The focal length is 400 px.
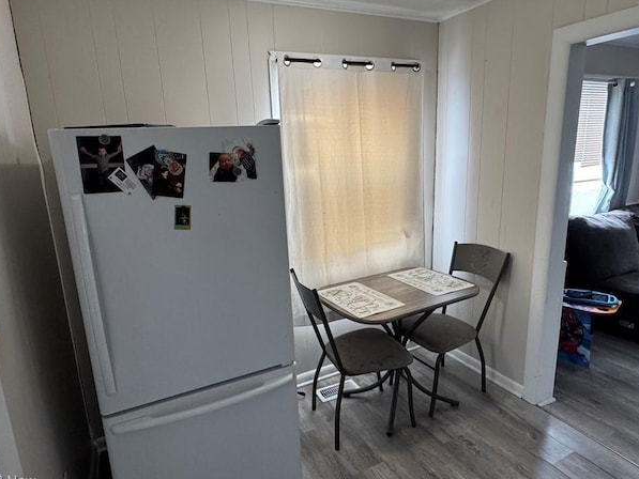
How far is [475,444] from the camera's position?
212 cm

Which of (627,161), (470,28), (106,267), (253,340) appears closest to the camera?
(106,267)

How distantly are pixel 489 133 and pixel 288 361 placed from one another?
6.07ft

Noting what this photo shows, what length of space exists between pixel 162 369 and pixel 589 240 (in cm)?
328

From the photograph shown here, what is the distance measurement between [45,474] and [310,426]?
1416 millimetres

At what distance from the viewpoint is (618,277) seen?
128 inches

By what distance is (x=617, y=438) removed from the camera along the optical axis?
2114 mm

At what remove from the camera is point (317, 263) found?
99.0 inches

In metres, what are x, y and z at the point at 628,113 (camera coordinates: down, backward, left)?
(-1.15, -3.72, -2.84)

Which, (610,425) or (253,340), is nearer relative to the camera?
(253,340)

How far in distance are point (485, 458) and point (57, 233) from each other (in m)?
2.38

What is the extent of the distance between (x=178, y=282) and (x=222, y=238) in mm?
215

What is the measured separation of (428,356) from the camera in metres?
3.03

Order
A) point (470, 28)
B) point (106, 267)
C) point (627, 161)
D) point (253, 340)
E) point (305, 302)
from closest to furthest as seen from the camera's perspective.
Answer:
point (106, 267) → point (253, 340) → point (305, 302) → point (470, 28) → point (627, 161)

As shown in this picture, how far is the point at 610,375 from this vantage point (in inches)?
106

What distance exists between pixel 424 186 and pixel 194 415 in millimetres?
2127

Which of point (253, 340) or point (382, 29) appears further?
point (382, 29)

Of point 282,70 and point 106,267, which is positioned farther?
point 282,70

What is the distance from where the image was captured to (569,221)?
327 centimetres

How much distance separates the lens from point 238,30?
6.93 feet

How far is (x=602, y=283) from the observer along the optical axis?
3182 millimetres

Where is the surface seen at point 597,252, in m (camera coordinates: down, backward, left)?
(0.11, -3.21, -2.20)

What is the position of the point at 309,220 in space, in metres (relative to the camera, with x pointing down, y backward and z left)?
(-0.11, -2.44, 0.06)
